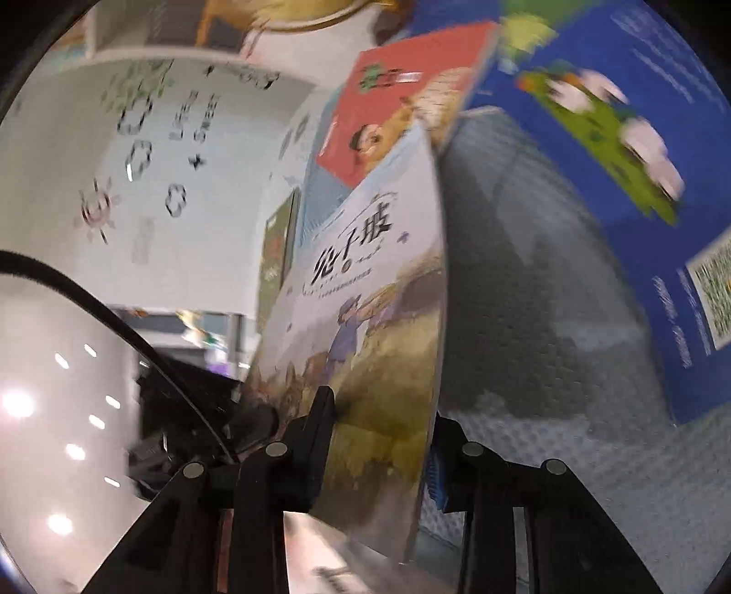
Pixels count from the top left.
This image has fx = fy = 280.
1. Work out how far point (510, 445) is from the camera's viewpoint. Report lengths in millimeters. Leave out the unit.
121
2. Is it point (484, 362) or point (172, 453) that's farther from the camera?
point (172, 453)
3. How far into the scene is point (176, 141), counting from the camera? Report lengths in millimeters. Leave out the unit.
1153
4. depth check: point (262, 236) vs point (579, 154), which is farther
point (262, 236)
